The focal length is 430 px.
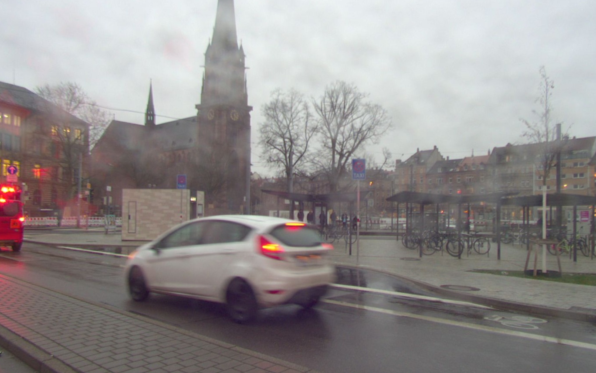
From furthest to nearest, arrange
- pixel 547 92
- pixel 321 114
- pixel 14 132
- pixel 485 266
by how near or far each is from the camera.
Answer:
pixel 14 132
pixel 321 114
pixel 485 266
pixel 547 92

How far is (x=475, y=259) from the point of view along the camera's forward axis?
1696 centimetres

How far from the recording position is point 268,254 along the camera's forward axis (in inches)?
218

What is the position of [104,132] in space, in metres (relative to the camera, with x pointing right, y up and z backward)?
(-30.48, 8.25, -69.29)

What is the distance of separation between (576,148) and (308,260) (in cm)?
1003

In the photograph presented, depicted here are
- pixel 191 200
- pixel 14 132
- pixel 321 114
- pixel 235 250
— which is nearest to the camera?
pixel 235 250

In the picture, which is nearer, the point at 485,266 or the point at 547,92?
the point at 547,92

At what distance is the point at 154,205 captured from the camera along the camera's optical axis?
23473mm

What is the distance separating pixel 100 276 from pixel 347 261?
6897 mm

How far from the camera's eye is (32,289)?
764 cm

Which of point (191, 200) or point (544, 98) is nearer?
point (544, 98)

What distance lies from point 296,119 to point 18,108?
49277 mm

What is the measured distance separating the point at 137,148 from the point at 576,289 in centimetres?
7695

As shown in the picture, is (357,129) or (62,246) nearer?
(62,246)

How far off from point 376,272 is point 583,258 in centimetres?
1074

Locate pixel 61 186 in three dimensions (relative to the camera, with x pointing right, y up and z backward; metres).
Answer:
(-39.08, -0.05, -72.34)

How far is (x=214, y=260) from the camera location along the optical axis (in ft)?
20.0

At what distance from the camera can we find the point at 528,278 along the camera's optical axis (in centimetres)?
1145

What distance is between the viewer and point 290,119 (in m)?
65.6

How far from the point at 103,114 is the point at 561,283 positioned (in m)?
70.0

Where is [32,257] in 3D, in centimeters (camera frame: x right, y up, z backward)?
(-937, -245, -1539)

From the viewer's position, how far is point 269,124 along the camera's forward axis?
235 feet

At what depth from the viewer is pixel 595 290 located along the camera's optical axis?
9.02 meters
